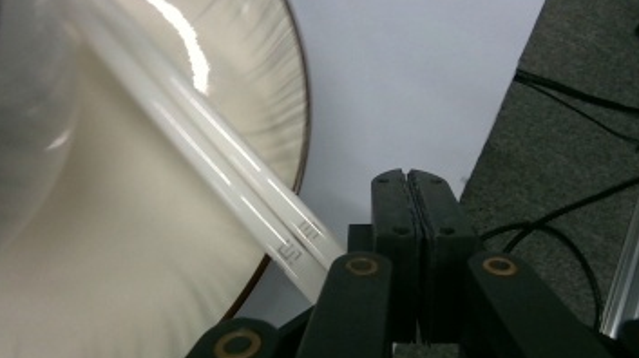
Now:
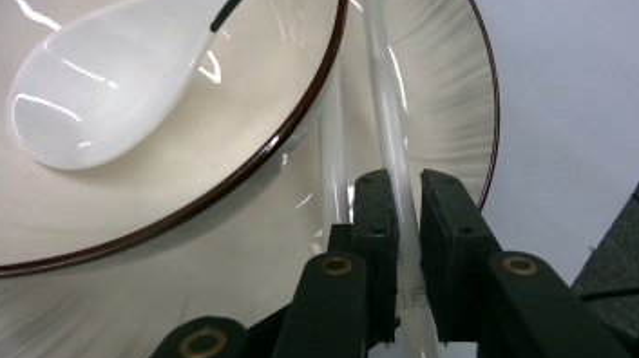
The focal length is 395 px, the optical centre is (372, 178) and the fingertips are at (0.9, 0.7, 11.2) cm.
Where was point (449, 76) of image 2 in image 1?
[260, 37]
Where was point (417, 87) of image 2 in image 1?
[235, 58]
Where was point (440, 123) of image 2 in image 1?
[265, 90]
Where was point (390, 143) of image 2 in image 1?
[222, 134]
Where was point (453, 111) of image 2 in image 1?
[271, 73]
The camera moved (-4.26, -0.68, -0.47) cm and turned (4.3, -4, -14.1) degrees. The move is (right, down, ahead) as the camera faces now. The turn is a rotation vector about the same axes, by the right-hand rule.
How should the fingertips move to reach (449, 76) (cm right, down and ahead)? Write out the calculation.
Match in image 1: (260, 37)
Lens distortion: small
Corrected for the turn = (260, 37) rotated by (-4.3, 4, 14.1) degrees = (324, 52)
Shift in x = 324 - 449 = -125 px
Pixels from centre = 324 - 372 = -48 px
Depth = (focal length · move right - pixels from centre · move ahead) / shift = (395 · (-4.26) - (-48) · (-0.47)) / (-125) = (-1682.7 - 22.56) / (-125) = -1705.26 / (-125) = 13.6 cm
Right of the camera = (x - centre x) · depth / focal length = (449 - 372) · 13.6 / 395 = 2.7 cm
Down from the camera = (y - centre y) · depth / focal length = (76 - 178) · 13.6 / 395 = -3.5 cm
From the fingertips = (right, down, depth) - fingertips = (2.7, -3.5, 13.6) - (0.9, 0.7, 11.2) = (1.8, -4.2, 2.4) cm
Would closing now pinch that exact spot? no
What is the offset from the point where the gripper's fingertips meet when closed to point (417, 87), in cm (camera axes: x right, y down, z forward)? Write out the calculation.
Match in image 1: (235, 58)
Lens distortion: small
Corrected for the turn = (235, 58) rotated by (-4.3, 4, 14.1) degrees = (296, 66)
Shift in x = 296 - 417 = -121 px
Pixels from centre = 296 - 372 = -76 px
Depth = (focal length · move right - pixels from centre · move ahead) / shift = (395 · (-4.26) - (-76) · (-0.47)) / (-121) = (-1682.7 - 35.72) / (-121) = -1718.42 / (-121) = 14.2 cm
Right of the camera = (x - centre x) · depth / focal length = (417 - 372) · 14.2 / 395 = 1.6 cm
Down from the camera = (y - centre y) · depth / focal length = (87 - 178) · 14.2 / 395 = -3.3 cm
From the fingertips = (right, down, depth) - fingertips = (1.6, -3.3, 14.2) - (0.9, 0.7, 11.2) = (0.7, -4.0, 3.0) cm
Would closing now pinch that exact spot? no
